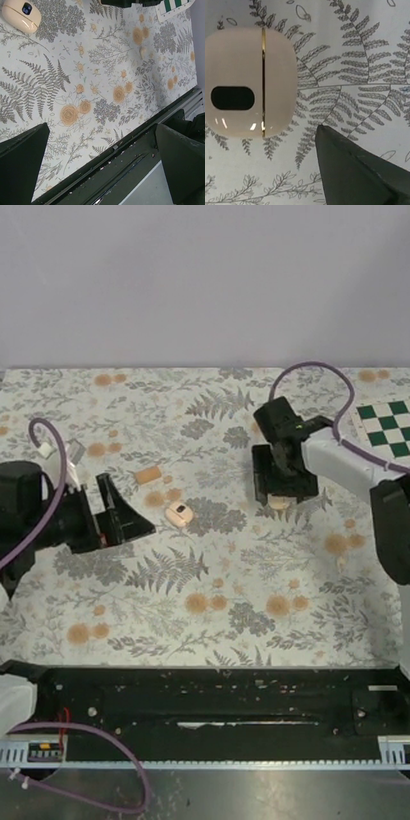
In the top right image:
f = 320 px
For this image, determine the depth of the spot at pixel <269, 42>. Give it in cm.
13cm
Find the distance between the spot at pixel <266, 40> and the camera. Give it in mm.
130mm
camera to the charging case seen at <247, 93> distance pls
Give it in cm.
13cm
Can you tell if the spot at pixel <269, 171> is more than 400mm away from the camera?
Nope
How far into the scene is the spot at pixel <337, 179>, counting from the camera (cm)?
12cm
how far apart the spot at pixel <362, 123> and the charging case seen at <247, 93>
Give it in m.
0.07m
